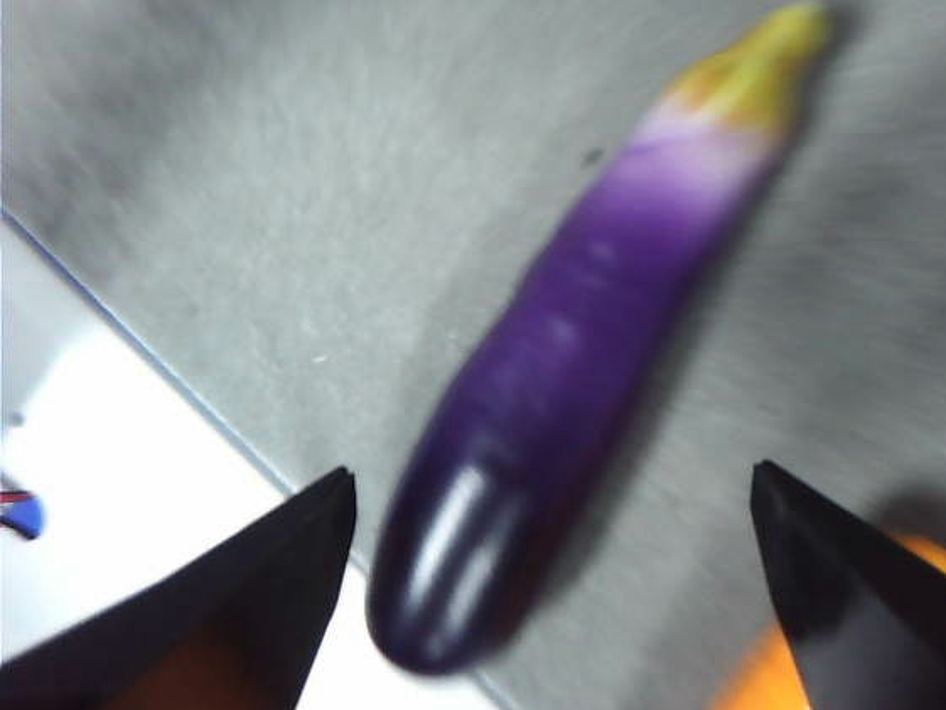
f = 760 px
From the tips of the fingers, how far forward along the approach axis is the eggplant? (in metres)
about 0.064m

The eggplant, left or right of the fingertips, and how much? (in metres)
right 0.004m

